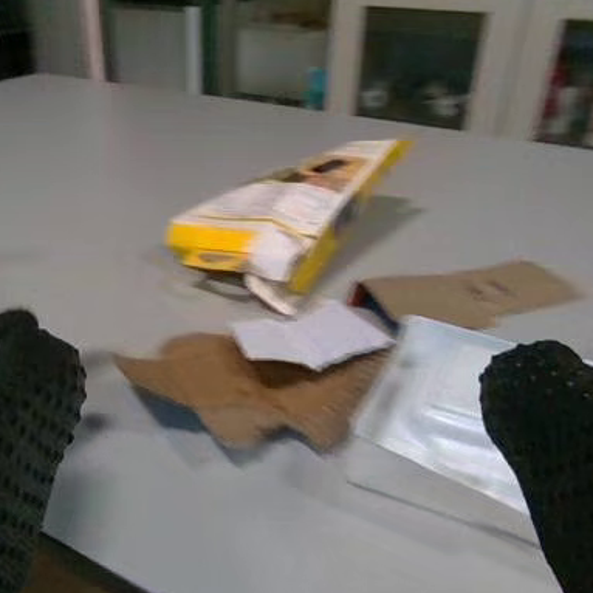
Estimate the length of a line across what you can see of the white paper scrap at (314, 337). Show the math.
Physical size ≈ 7.0 cm
Endpoints: (243, 355), (375, 323)
Size in the image = √((375 − 243)² + (355 − 323)²) = 136 px
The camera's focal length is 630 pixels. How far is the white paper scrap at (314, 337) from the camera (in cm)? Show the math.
Distance from the camera = focal length × physical size / size in the image = 630 × 7.0 / 136 = 32.4 cm
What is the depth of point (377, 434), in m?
0.259
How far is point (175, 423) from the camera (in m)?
0.293
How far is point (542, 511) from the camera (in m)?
0.084
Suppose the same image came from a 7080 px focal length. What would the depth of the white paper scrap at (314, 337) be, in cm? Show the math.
Distance from the camera = focal length × physical size / size in the image = 7080 × 7.0 / 136 = 364.4 cm
